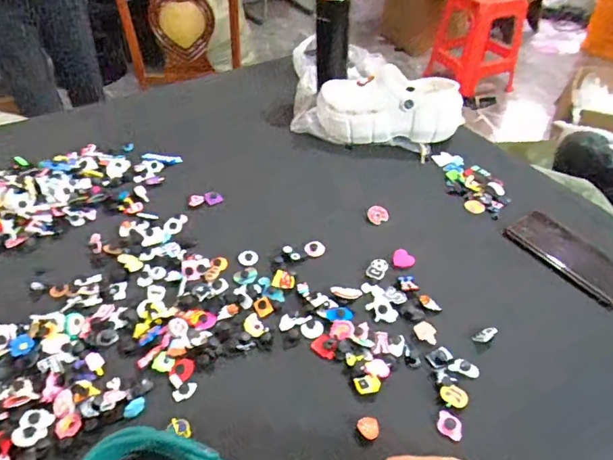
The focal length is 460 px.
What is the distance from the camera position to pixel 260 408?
0.47 m

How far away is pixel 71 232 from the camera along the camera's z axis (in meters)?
0.66

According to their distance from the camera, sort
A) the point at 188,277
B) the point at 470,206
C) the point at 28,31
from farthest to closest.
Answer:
the point at 28,31 → the point at 470,206 → the point at 188,277

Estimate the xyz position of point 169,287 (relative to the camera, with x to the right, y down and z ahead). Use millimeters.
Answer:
(-174, 73, 585)

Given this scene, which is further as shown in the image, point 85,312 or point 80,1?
point 80,1

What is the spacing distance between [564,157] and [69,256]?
114.8 centimetres

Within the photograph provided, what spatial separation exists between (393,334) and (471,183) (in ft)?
1.01

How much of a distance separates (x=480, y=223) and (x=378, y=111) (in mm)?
255

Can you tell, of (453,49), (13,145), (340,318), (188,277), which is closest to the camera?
(340,318)

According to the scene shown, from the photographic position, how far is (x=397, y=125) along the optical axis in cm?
78.7

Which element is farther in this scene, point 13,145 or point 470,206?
point 13,145

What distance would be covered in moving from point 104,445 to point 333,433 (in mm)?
209

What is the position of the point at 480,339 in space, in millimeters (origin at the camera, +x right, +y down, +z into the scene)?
(192, 121, 506)

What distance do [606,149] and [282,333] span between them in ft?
3.29

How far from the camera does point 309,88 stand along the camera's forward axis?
95.6cm

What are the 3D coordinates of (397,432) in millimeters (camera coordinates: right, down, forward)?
(88, 196, 443)

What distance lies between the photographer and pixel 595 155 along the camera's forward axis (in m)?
1.05

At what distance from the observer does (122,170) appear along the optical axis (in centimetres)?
75.4

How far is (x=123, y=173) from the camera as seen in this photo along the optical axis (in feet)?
2.47

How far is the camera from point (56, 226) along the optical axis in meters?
0.66

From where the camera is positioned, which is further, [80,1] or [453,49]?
[453,49]

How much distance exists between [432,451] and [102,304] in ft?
1.32

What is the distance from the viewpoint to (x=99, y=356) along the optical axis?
1.657 ft
